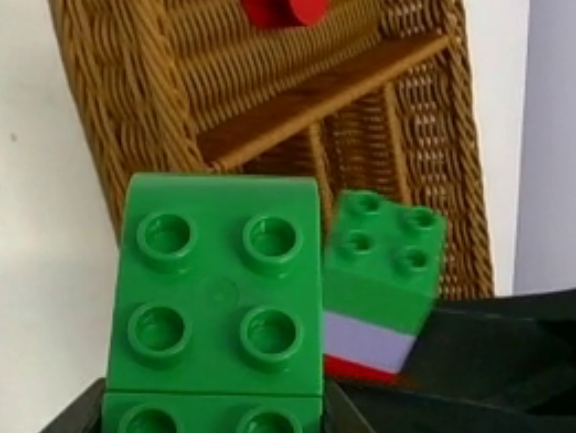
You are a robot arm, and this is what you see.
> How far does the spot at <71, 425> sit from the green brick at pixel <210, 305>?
Approximately 1.1 in
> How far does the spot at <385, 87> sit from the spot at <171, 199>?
Approximately 15.3 in
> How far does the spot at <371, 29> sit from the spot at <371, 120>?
Approximately 3.7 in
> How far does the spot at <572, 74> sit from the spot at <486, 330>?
Approximately 25.5 in
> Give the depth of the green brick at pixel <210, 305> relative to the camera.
Approximately 5.1 in
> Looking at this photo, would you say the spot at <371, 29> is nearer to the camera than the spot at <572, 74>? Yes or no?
Yes
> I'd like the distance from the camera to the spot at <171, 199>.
Approximately 5.5 in
